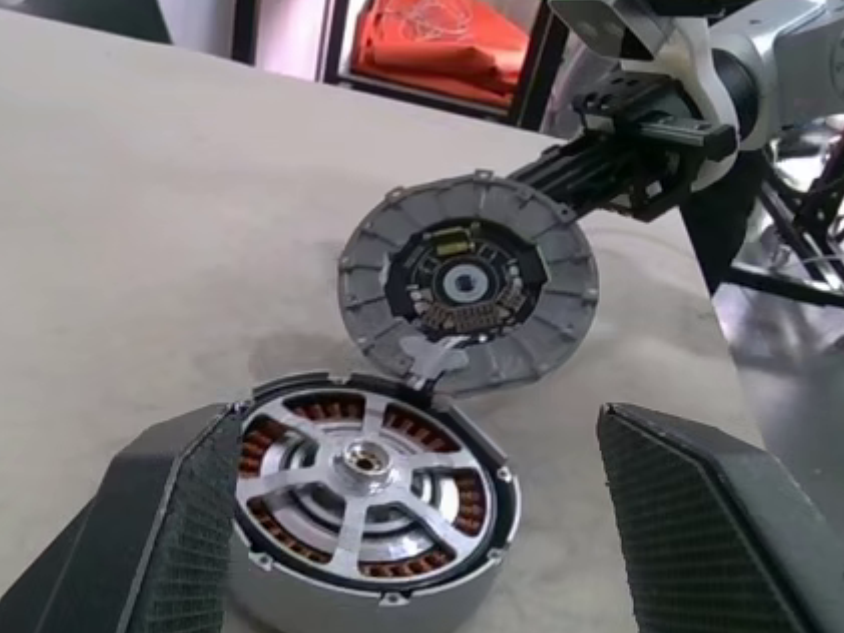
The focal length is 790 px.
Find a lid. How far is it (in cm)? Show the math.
Location: (468, 273)
Edge pixels: (341, 311), (592, 259)
Apparent size = sqrt((592 - 341)^2 + (311 - 259)^2) = 256 px
True size ≈ 8.3 cm
Distance = focal length * true size / apparent size = 790 * 8.3 / 256 = 25.6 cm
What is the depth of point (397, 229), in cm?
26.3
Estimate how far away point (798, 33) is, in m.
0.338
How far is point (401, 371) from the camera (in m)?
0.260
